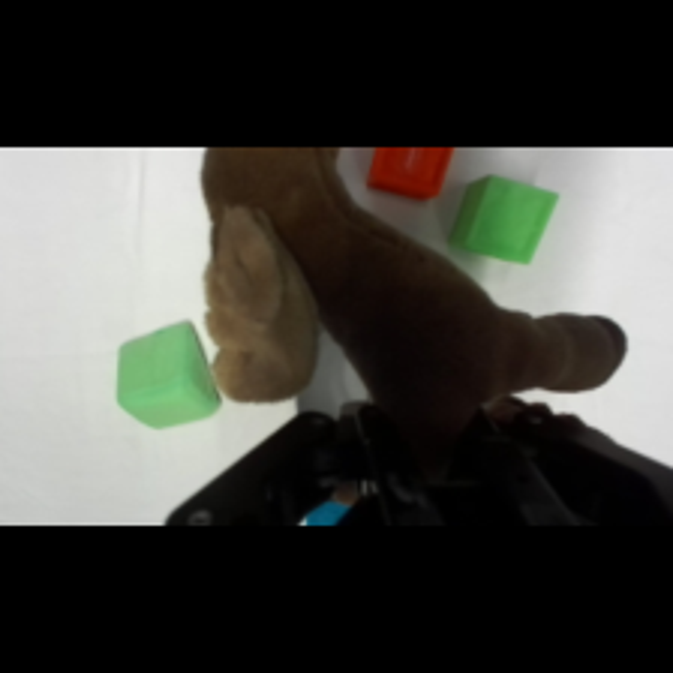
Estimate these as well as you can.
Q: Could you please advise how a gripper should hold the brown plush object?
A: Gently, with a soft squeeze
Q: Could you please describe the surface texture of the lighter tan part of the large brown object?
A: Soft and fuzzy
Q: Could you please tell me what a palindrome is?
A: A palindrome is a word or phrase that reads the same forwards and backwards.
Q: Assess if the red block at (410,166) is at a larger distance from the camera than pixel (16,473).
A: No
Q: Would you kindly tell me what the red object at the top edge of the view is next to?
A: It is next to a green block and the brown plush object.
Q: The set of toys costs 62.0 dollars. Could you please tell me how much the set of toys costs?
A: 62.0 dollars
